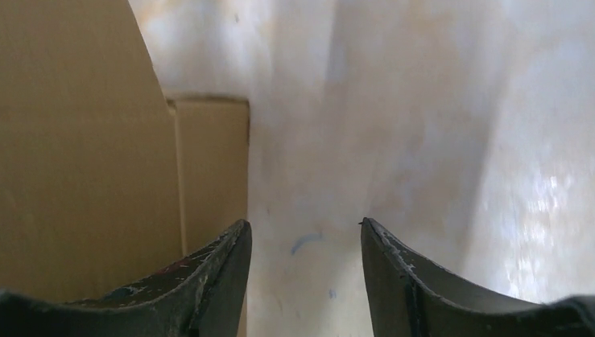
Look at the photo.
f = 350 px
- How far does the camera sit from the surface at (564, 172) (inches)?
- The surface at (564, 172) sits about 4.6 inches away.
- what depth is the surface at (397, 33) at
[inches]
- 5.2 inches, roughly.
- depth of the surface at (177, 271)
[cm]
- I'd estimate 8.9 centimeters.
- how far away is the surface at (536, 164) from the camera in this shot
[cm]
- Somewhere near 11.9 centimeters.
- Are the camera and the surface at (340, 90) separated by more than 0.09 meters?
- Yes
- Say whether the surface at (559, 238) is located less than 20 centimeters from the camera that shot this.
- Yes
